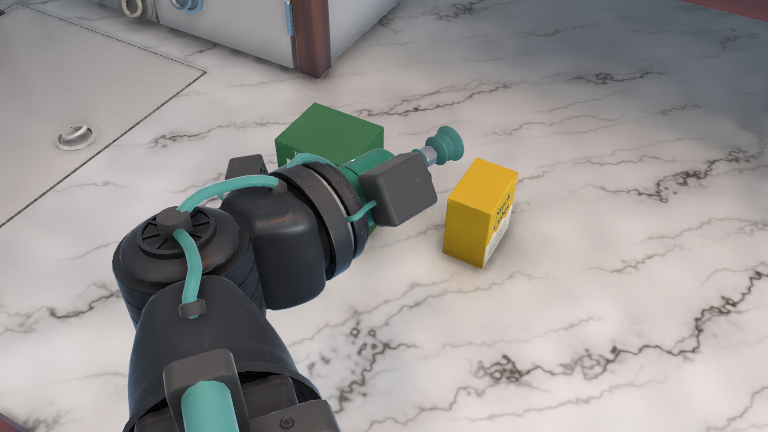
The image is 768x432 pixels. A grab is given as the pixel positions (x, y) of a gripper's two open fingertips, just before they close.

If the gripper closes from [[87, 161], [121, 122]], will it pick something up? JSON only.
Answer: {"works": false, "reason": "misses"}

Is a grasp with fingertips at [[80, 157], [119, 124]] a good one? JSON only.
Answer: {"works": false, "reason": "misses"}

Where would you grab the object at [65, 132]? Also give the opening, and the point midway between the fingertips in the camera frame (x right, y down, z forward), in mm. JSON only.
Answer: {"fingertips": [[59, 151], [87, 122]], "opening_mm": 51, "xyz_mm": [-328, -84, 731]}

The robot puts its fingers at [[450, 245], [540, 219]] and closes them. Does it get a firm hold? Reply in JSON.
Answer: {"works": false, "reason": "slips"}

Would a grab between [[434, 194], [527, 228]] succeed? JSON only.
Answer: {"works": true}

